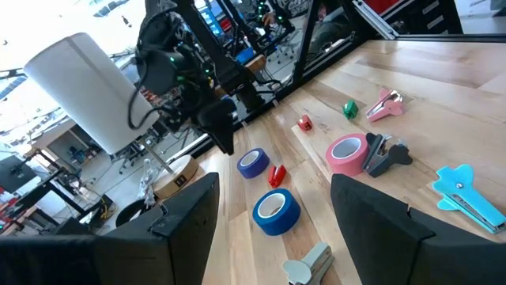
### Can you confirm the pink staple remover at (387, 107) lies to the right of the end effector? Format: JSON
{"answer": true}

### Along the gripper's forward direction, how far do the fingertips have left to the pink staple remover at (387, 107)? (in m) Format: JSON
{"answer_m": 0.281}

